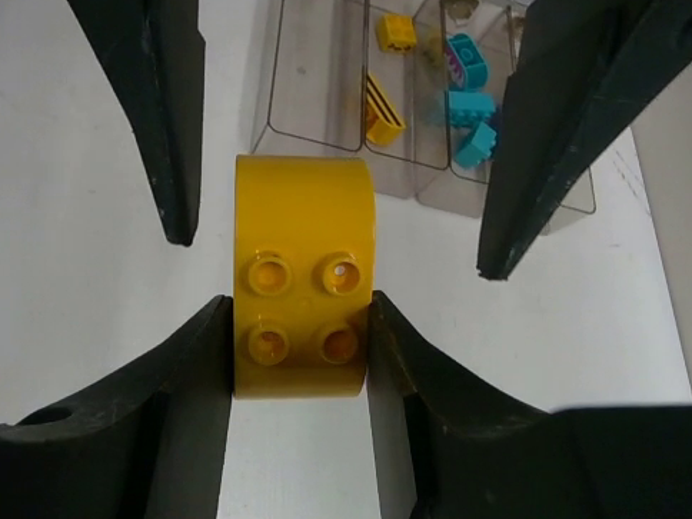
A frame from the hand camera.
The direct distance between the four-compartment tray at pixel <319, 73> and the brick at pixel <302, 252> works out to 0.44 metres.
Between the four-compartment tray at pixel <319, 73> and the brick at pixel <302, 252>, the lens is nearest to the brick.
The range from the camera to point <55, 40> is 0.43 metres.
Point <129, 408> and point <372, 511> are 0.38 metres apart.
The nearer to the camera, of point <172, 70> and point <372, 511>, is point <172, 70>.
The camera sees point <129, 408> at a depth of 0.07 metres.
